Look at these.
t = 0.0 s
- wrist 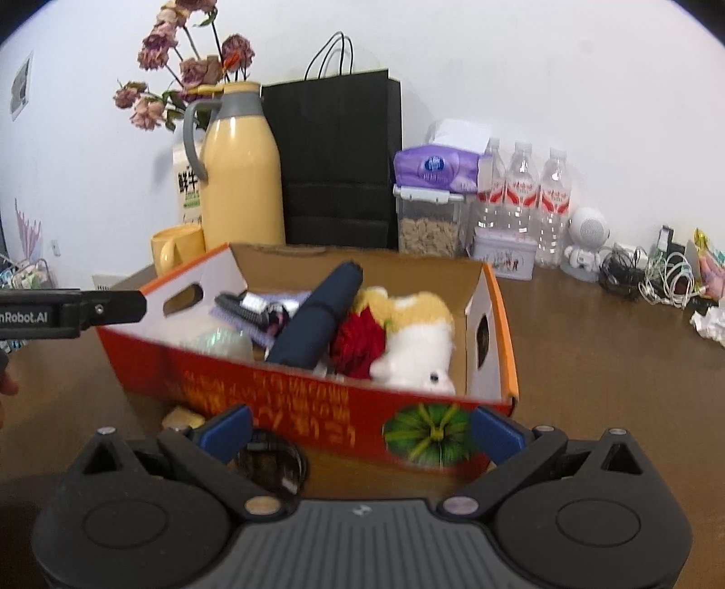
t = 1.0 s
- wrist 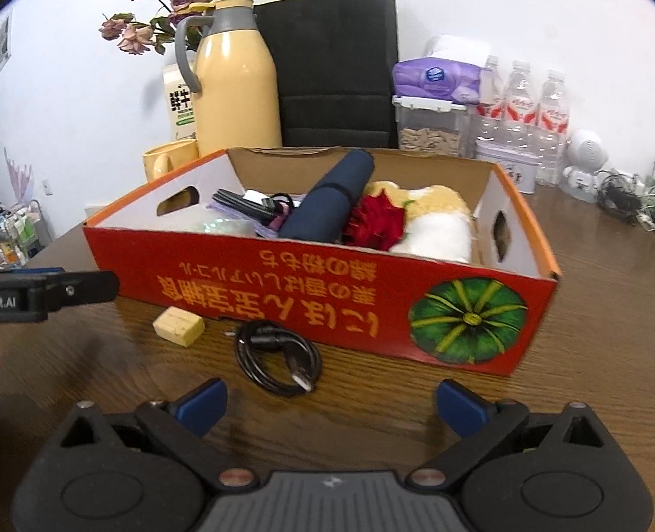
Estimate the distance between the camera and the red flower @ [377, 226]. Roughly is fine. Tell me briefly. About 0.20 metres from the camera.
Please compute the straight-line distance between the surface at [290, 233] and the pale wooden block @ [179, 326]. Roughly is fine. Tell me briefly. Somewhere around 0.09 metres.
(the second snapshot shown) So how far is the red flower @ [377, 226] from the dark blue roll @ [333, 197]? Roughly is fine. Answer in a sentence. It comes to 0.03 metres.
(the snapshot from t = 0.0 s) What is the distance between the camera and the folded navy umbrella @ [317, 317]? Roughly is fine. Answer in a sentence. Its depth is about 0.23 metres.
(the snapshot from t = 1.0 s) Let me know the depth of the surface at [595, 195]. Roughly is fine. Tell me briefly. Close to 0.46 metres.
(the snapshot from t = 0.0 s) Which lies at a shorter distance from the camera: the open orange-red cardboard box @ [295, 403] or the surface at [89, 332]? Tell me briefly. The open orange-red cardboard box @ [295, 403], I think.
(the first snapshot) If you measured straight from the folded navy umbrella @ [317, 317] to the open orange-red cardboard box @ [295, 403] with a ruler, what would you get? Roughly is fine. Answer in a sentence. I get 0.06 metres.
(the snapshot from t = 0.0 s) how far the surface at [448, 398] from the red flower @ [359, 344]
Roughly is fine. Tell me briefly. 0.09 metres
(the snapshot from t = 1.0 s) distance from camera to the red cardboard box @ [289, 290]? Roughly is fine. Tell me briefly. Maybe 0.17 metres.
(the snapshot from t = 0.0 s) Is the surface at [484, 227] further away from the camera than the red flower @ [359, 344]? Yes.
